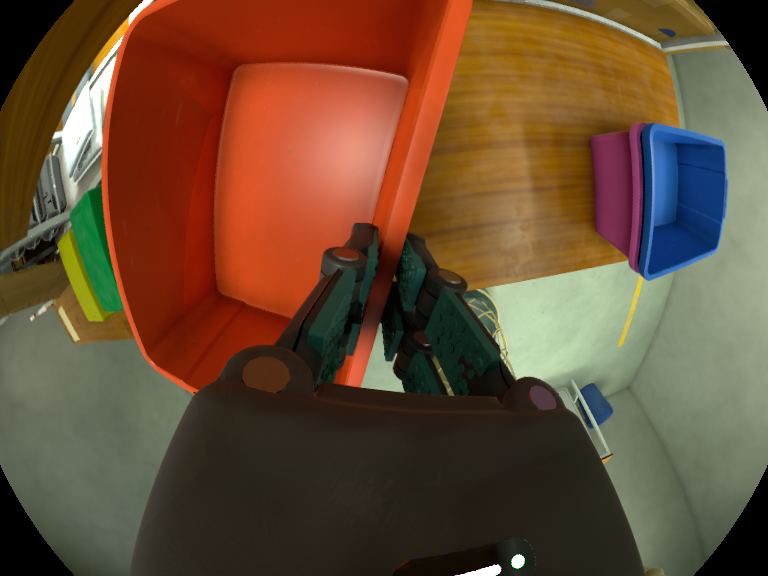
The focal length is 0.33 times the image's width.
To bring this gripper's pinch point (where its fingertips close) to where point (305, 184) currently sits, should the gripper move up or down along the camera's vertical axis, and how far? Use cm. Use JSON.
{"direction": "up", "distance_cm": 10.2}

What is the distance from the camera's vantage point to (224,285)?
0.30 metres

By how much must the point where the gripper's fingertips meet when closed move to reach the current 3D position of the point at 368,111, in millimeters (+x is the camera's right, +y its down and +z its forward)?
(-12, -162, 67)

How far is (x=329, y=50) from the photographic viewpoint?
0.14 meters

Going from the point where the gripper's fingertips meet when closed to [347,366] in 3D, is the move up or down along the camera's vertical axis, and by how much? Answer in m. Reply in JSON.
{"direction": "down", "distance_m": 0.056}

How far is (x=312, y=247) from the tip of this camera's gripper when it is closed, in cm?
16.1

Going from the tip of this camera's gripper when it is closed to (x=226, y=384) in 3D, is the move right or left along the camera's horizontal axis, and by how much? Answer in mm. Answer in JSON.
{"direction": "left", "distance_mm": 22}

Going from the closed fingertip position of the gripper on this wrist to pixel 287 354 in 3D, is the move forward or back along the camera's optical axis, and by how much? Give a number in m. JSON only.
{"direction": "back", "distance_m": 0.087}

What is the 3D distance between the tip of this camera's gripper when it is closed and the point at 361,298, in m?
0.03

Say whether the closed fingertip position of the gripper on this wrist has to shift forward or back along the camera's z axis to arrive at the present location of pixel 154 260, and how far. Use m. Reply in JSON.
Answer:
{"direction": "forward", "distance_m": 0.048}

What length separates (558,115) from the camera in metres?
0.29

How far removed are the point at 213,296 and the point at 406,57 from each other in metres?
0.35

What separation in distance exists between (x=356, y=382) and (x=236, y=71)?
32.7 centimetres

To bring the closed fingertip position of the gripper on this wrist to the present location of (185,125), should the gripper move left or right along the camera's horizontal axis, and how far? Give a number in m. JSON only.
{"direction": "left", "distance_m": 0.185}

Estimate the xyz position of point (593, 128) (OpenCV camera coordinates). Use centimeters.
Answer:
(38.5, -29.3, 28.8)

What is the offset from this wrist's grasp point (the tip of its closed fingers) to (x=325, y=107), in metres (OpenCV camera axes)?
(-0.053, -0.170, 0.066)

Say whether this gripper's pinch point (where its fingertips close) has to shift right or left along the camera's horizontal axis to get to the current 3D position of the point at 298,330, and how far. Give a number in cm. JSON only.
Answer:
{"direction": "left", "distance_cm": 1.6}

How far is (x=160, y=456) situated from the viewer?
5.145 ft

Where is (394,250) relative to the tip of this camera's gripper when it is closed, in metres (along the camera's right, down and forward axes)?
(0.007, -0.015, -0.016)

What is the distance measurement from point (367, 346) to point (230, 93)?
0.29 m
